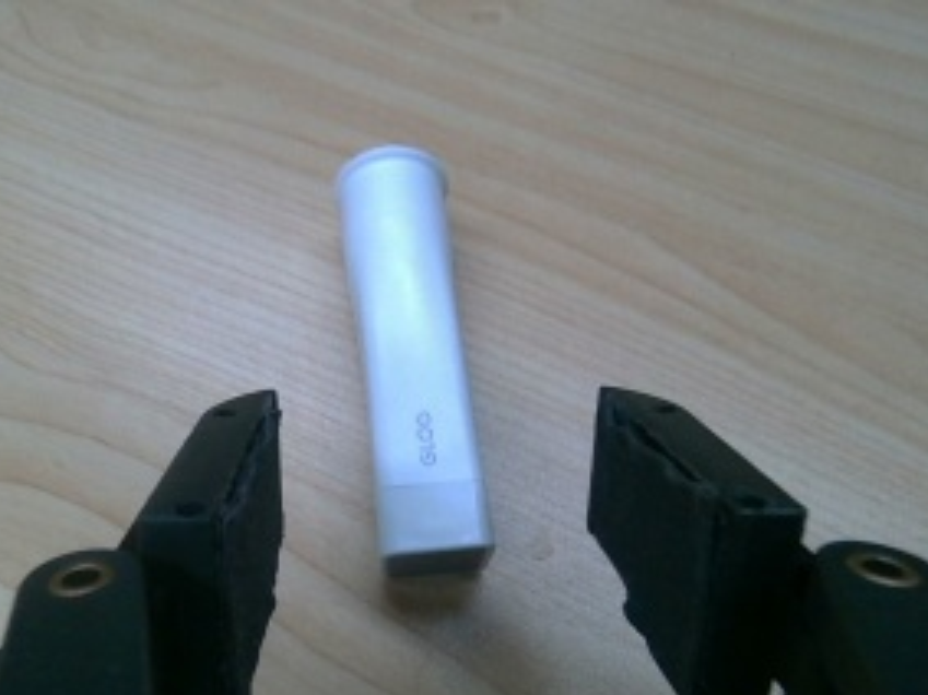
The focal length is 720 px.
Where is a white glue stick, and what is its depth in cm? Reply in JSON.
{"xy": [418, 358], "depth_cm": 13.5}
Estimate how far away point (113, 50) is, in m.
0.214
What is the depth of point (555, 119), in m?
0.196
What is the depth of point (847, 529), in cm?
14.0
